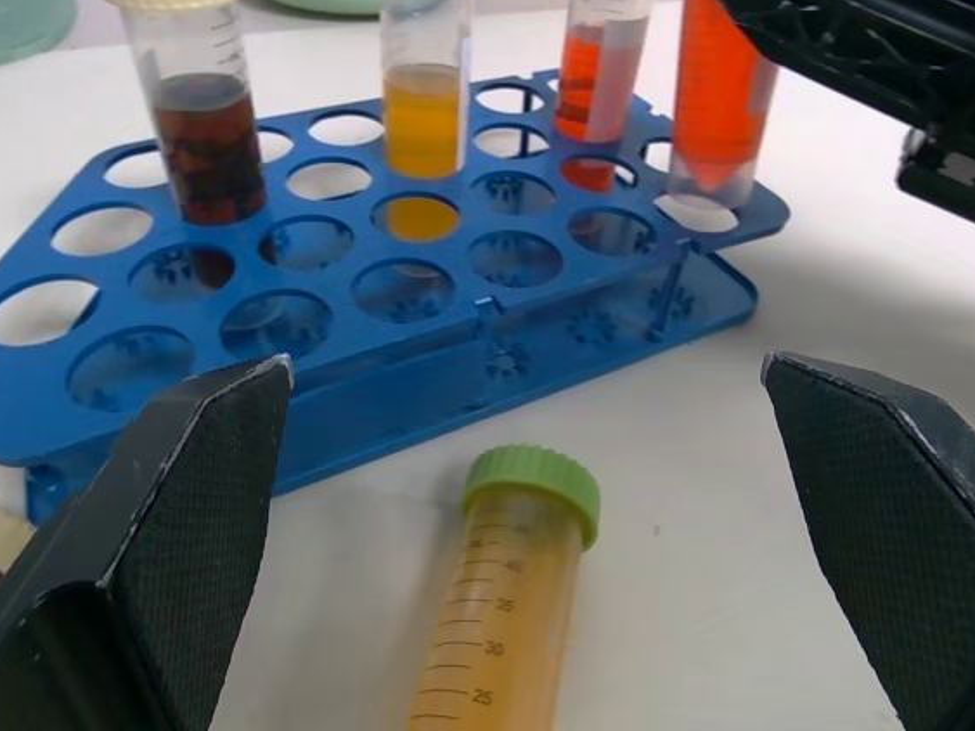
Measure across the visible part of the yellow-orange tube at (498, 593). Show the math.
Physical size ≈ 2.7 cm
Endpoints: (450, 582), (571, 611)
Size in the image = √((571 − 450)² + (611 − 582)²) = 124 px
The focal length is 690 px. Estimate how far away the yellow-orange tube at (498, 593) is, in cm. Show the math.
Distance from the camera = focal length × physical size / size in the image = 690 × 2.7 / 124 = 15.0 cm
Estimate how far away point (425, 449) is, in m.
0.198
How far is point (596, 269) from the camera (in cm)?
19.4
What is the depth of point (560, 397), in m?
0.215
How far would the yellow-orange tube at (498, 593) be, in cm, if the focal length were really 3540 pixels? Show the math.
Distance from the camera = focal length × physical size / size in the image = 3540 × 2.7 / 124 = 77.1 cm
